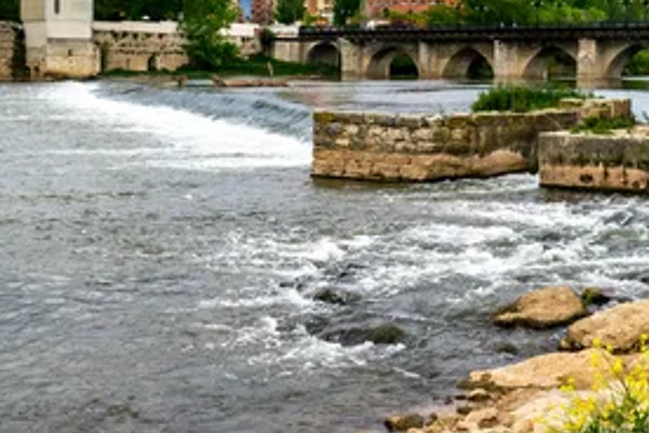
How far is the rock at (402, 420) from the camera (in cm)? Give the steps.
Edges: (383, 425), (426, 418)
Physical size ≈ 30.2 cm
Apparent size = sqrt((426 - 383)^2 + (425 - 418)^2) = 44 px
Focal length ≈ 1040 px
Distance = focal length * physical size / apparent size = 1040 * 30.2 / 44 = 713.8 cm
